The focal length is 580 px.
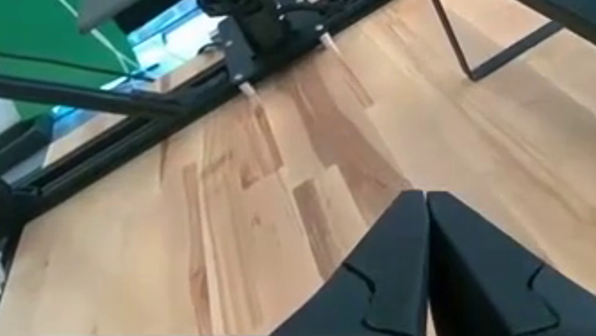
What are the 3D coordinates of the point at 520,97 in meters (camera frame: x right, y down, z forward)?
(0.173, -0.054, 0.429)

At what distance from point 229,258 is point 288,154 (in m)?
0.113

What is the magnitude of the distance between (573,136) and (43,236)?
0.558 m

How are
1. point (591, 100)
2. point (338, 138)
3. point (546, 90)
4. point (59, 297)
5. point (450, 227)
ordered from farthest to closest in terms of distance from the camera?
point (59, 297), point (338, 138), point (546, 90), point (591, 100), point (450, 227)

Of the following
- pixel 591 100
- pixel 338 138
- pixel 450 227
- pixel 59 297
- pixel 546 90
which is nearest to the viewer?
pixel 450 227

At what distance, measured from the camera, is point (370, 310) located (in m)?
0.063

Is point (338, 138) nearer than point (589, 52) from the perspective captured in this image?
No

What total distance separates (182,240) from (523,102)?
1.030 feet

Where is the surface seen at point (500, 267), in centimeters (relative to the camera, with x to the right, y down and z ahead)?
(2.5, 1.2, 7.1)

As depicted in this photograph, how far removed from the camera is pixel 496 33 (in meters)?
0.504

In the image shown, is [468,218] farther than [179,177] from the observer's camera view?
No

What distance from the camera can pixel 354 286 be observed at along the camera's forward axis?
0.227ft

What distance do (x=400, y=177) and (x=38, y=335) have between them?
345 millimetres

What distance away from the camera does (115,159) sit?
0.708 metres

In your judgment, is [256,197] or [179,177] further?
[179,177]

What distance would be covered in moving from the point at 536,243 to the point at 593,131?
0.096 metres

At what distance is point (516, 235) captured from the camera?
0.348 meters

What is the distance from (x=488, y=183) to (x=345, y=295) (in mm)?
346

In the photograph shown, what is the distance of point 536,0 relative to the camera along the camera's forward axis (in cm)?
24.3

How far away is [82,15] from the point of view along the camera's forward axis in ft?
3.599

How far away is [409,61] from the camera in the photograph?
21.54 inches

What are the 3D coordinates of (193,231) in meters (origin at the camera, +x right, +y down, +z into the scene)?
(-0.090, 0.055, 0.535)

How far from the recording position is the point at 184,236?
1.764 ft
